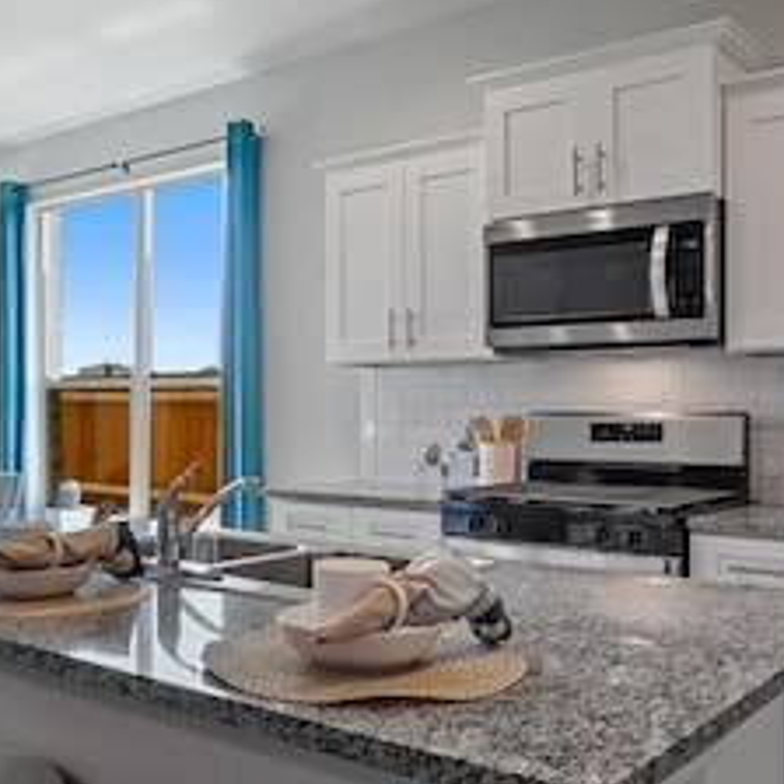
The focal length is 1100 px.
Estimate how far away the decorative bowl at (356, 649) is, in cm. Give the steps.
Opposite edges: (276, 619), (440, 646)
True size ~ 19.4 cm
Size in pixels = sqrt((440 - 276)**2 + (646 - 619)**2) = 166 px
Depth = focal length * true size / size in pixels = 1100 * 19.4 / 166 = 128.6 cm
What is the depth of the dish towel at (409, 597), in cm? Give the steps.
Opposite edges: (308, 627), (510, 628)
True size ~ 25.3 cm
Size in pixels = sqrt((510 - 308)**2 + (628 - 627)**2) = 202 px
Depth = focal length * true size / size in pixels = 1100 * 25.3 / 202 = 137.8 cm
